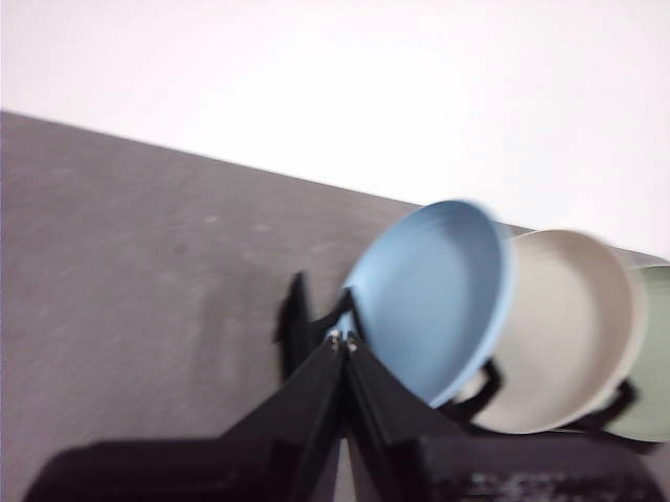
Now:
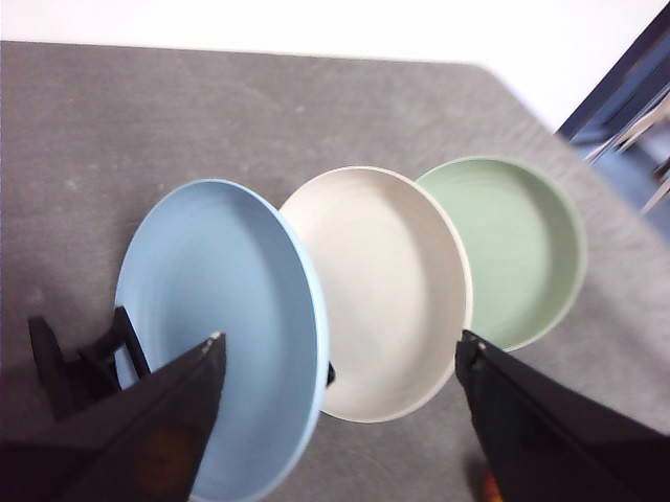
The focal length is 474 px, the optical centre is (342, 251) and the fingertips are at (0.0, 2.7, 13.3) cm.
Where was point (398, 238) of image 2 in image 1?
[577, 295]
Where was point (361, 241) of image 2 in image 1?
[546, 293]
